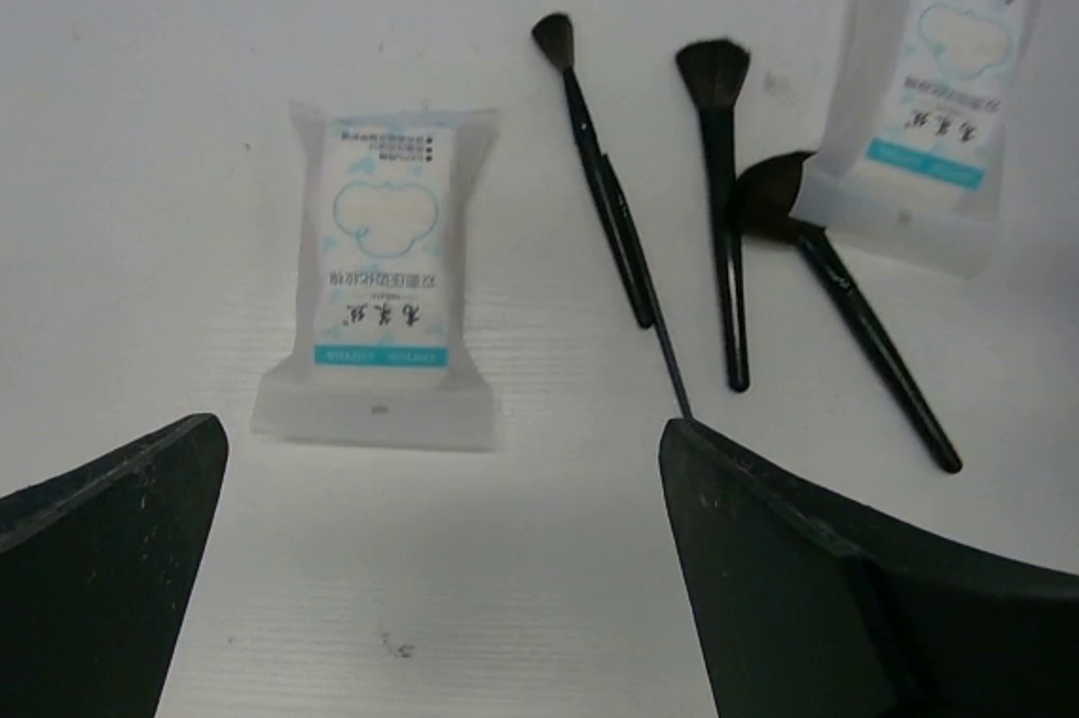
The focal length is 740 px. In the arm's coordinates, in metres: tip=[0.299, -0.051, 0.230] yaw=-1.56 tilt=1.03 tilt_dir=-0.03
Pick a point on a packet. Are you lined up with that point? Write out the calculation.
Packet: at (378, 370)
Where the gripper would land, going straight down: (436, 443)
Offset right in the picture ≈ -0.028 m
Offset up in the picture ≈ 0.033 m
Picture right, in the arm's axes = (cos(yaw), sin(yaw)) = (cos(-1.56), sin(-1.56)) = (0.011, -1.000)
Picture up, in the arm's axes = (-sin(yaw), cos(yaw)) = (1.000, 0.011)
Move = offset right × picture right + offset up × picture up = -0.028 × (0.011, -1.000) + 0.033 × (1.000, 0.011) = (0.033, 0.028) m
Target = tip + move = (0.299, -0.051) + (0.033, 0.028) = (0.332, -0.023) m
Distance to move = √(0.033² + 0.028²) = 0.043 m
Lined up (within 0.02 m)? 0.043 ≥ 0.02, so no
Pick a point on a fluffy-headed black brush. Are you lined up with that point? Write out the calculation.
Fluffy-headed black brush: at (712, 67)
Where the gripper would land, going straight down: (436, 443)
Offset right in the picture ≈ 0.145 m
Offset up in the picture ≈ 0.197 m
Picture right, in the arm's axes = (cos(yaw), sin(yaw)) = (cos(-1.56), sin(-1.56)) = (0.011, -1.000)
Picture up, in the arm's axes = (-sin(yaw), cos(yaw)) = (1.000, 0.011)
Move = offset right × picture right + offset up × picture up = 0.145 × (0.011, -1.000) + 0.197 × (1.000, 0.011) = (0.199, -0.143) m
Target = tip + move = (0.299, -0.051) + (0.199, -0.143) = (0.498, -0.194) m
Distance to move = √(0.199² + (-0.143)²) = 0.245 m
Lined up (within 0.02 m)? 0.245 ≥ 0.02, so no
